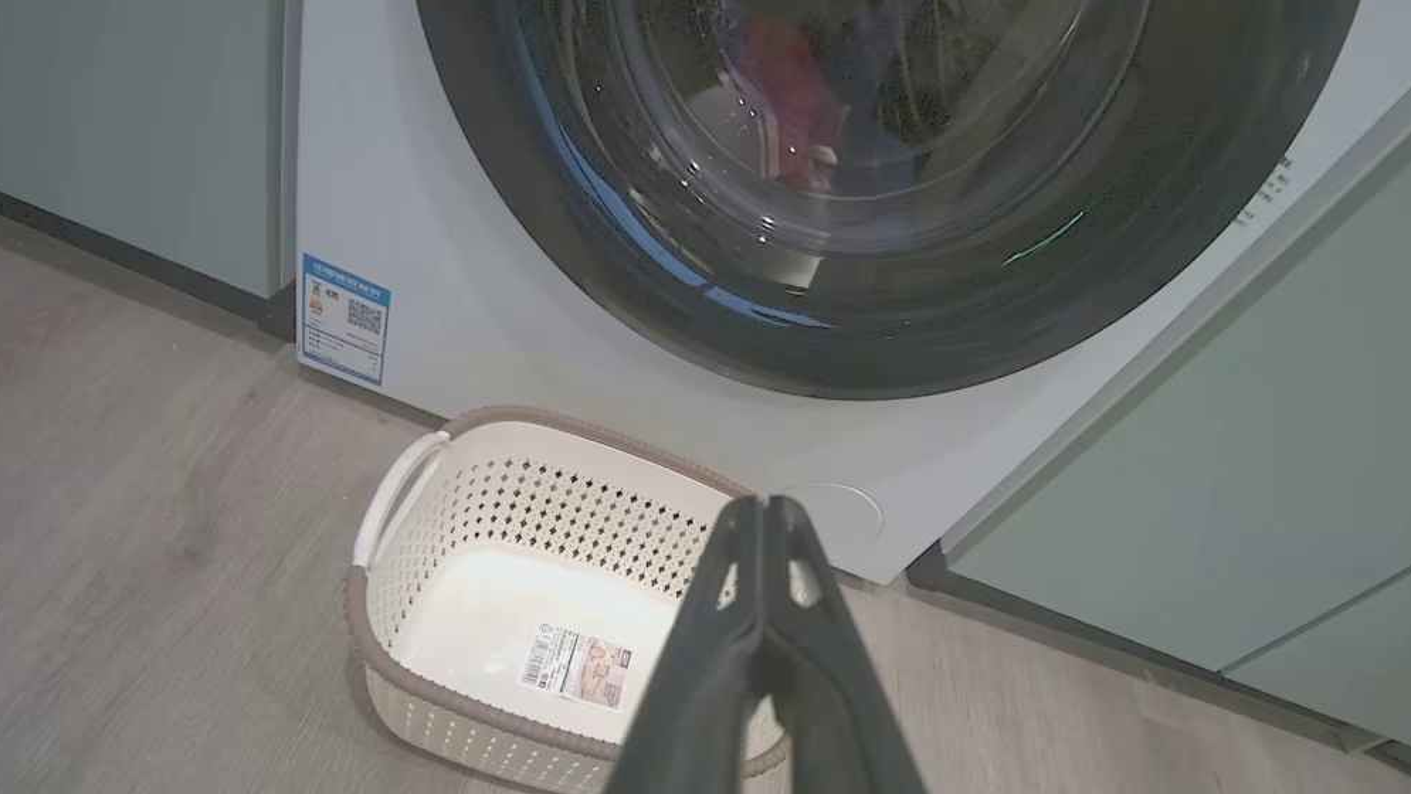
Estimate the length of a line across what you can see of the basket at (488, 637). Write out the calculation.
Real size ≈ 24.4 cm
Edges: (436, 756), (582, 426)
Size in pixels = √((582 − 436)² + (756 − 426)²) = 361 px
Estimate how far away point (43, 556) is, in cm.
45.8
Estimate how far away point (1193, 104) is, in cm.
38.3
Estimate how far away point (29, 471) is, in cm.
49.3
